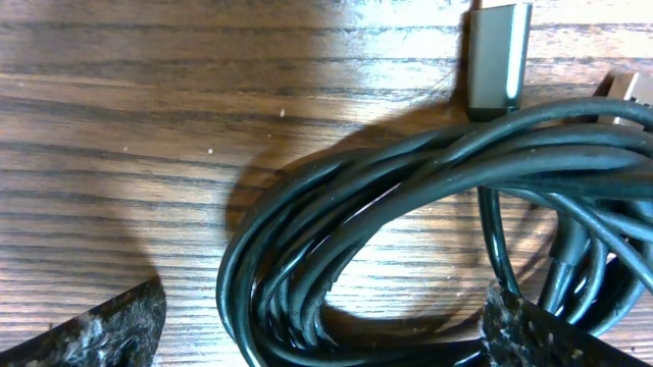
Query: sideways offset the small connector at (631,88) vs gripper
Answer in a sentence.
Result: Relative to the jaws, the side-to-side position of the small connector at (631,88) is 73 mm right.
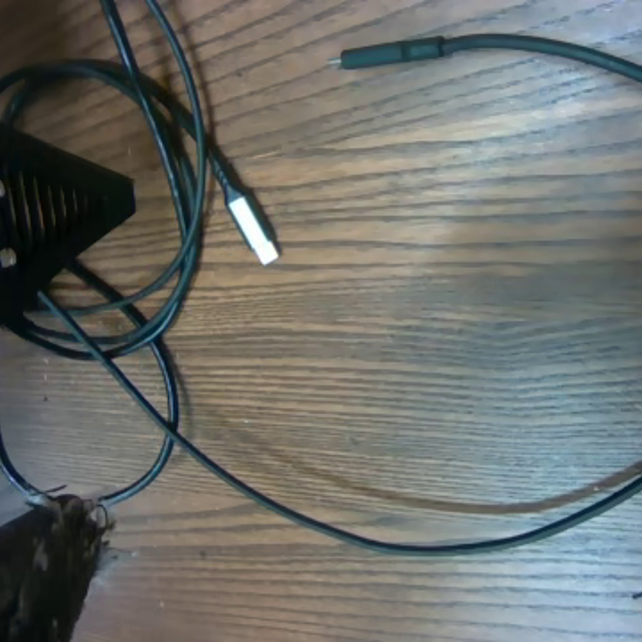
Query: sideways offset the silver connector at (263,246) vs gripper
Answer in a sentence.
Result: Relative to the jaws, the side-to-side position of the silver connector at (263,246) is 53 mm left.
